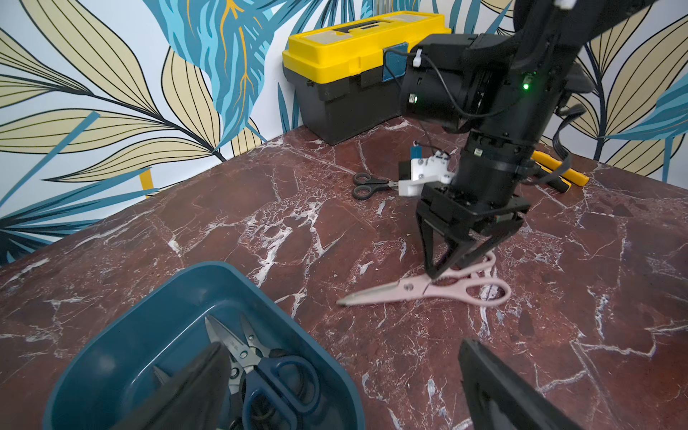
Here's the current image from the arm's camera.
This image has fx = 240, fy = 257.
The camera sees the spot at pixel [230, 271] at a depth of 26 cm.
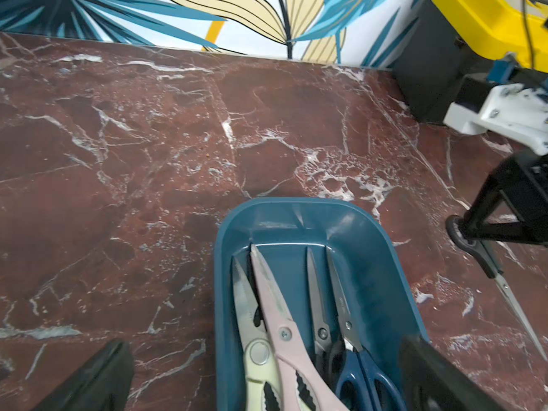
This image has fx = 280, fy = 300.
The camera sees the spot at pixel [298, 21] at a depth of 47 cm.
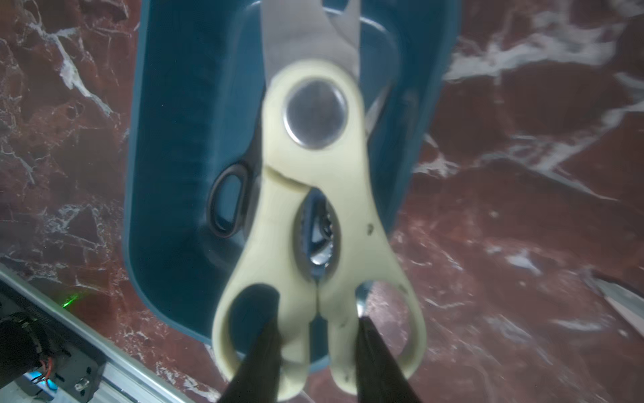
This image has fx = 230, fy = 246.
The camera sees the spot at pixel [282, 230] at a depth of 7 cm.
